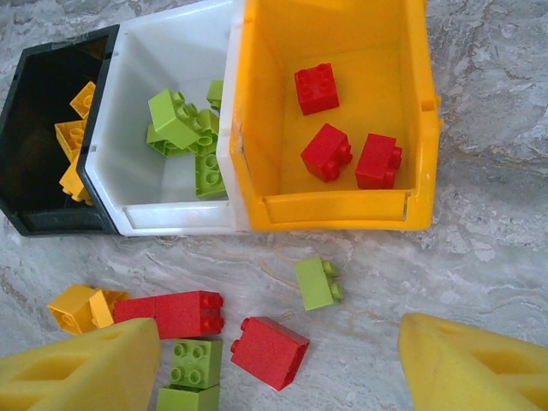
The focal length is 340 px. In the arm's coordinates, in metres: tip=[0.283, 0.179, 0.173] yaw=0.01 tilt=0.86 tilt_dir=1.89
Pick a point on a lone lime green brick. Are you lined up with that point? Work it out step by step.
Lone lime green brick: pixel (317, 282)
Going straight down, the gripper lands at: (354, 331)
Gap right in the image: about -0.017 m
Gap up in the image: about 0.031 m
Image right, in the arm's axes = (cos(yaw), sin(yaw)) = (cos(0.01), sin(0.01)) = (1.000, 0.010)
Image up, in the arm's axes = (-sin(yaw), cos(yaw)) = (-0.010, 1.000)
Move = gap right * image right + gap up * image up = -0.017 * (1.000, 0.010) + 0.031 * (-0.010, 1.000) = (-0.017, 0.031) m
New position = tip + move = (0.283, 0.179) + (-0.017, 0.031) = (0.266, 0.210) m
Length of the move = sqrt((-0.017)^2 + 0.031^2) = 0.035 m
Lined up (within 0.02 m)? 0.035 >= 0.02, so no
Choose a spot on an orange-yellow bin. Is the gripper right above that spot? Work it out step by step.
Orange-yellow bin: pixel (334, 210)
Going straight down, the gripper lands at: (354, 331)
Gap right in the image: about 0.001 m
Gap up in the image: about 0.076 m
Image right, in the arm's axes = (cos(yaw), sin(yaw)) = (cos(0.01), sin(0.01)) = (1.000, 0.010)
Image up, in the arm's axes = (-sin(yaw), cos(yaw)) = (-0.010, 1.000)
Move = gap right * image right + gap up * image up = 0.001 * (1.000, 0.010) + 0.076 * (-0.010, 1.000) = (0.000, 0.076) m
New position = tip + move = (0.283, 0.179) + (0.000, 0.076) = (0.283, 0.255) m
Length of the move = sqrt(0.000^2 + 0.076^2) = 0.076 m
Lined up (within 0.02 m)? 0.076 >= 0.02, so no
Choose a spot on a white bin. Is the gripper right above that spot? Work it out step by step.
White bin: pixel (175, 219)
Going straight down, the gripper lands at: (354, 331)
Gap right in the image: about -0.122 m
Gap up in the image: about 0.084 m
Image right, in the arm's axes = (cos(yaw), sin(yaw)) = (cos(0.01), sin(0.01)) = (1.000, 0.010)
Image up, in the arm's axes = (-sin(yaw), cos(yaw)) = (-0.010, 1.000)
Move = gap right * image right + gap up * image up = -0.122 * (1.000, 0.010) + 0.084 * (-0.010, 1.000) = (-0.123, 0.083) m
New position = tip + move = (0.283, 0.179) + (-0.123, 0.083) = (0.160, 0.262) m
Length of the move = sqrt((-0.123)^2 + 0.083^2) = 0.148 m
Lined up (within 0.02 m)? 0.148 >= 0.02, so no
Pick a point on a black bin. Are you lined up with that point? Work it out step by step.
Black bin: pixel (34, 224)
Going straight down, the gripper lands at: (354, 331)
Gap right in the image: about -0.278 m
Gap up in the image: about 0.098 m
Image right, in the arm's axes = (cos(yaw), sin(yaw)) = (cos(0.01), sin(0.01)) = (1.000, 0.010)
Image up, in the arm's axes = (-sin(yaw), cos(yaw)) = (-0.010, 1.000)
Move = gap right * image right + gap up * image up = -0.278 * (1.000, 0.010) + 0.098 * (-0.010, 1.000) = (-0.279, 0.095) m
New position = tip + move = (0.283, 0.179) + (-0.279, 0.095) = (0.004, 0.274) m
Length of the move = sqrt((-0.279)^2 + 0.095^2) = 0.295 m
Lined up (within 0.02 m)? 0.295 >= 0.02, so no
